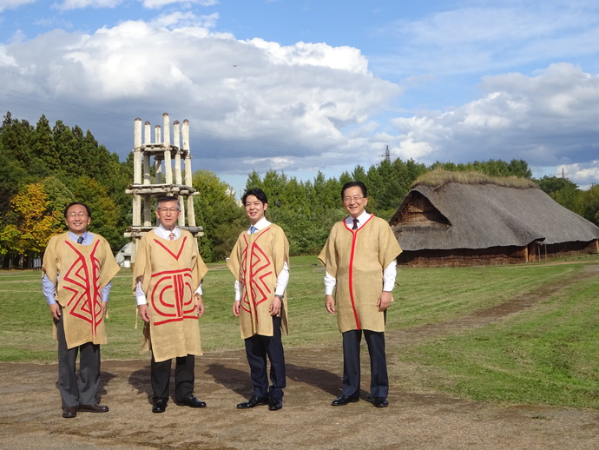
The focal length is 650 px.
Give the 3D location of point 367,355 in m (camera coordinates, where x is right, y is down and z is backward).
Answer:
(1.07, 2.05, -10.18)

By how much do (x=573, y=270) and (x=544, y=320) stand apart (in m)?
18.6

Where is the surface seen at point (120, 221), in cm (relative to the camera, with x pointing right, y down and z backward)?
(-1904, -41, -6888)

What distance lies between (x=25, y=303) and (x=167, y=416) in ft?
59.2

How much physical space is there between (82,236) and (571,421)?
196 inches

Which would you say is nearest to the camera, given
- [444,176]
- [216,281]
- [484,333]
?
[484,333]

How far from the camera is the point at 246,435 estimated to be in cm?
534

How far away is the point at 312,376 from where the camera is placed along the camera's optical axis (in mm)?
8008

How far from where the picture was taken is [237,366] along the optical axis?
907 centimetres

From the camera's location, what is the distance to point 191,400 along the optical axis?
20.9ft

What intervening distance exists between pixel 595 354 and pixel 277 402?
22.0 ft

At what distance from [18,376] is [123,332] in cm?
774

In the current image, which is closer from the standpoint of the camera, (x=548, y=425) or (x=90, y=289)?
(x=548, y=425)

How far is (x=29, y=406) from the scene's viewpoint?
6.50m

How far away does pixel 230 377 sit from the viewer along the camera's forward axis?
25.9 ft

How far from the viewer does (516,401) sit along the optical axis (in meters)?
6.43

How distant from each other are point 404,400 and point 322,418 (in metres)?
1.07

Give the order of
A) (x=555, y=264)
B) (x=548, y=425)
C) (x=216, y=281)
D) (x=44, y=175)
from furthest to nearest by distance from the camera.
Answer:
(x=44, y=175) > (x=555, y=264) > (x=216, y=281) > (x=548, y=425)

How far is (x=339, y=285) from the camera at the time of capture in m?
6.66

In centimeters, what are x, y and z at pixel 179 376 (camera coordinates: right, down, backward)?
(-121, 152, -652)

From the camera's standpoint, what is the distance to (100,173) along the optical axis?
2916 inches

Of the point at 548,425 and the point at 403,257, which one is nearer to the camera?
the point at 548,425

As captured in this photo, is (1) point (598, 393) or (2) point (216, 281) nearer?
(1) point (598, 393)
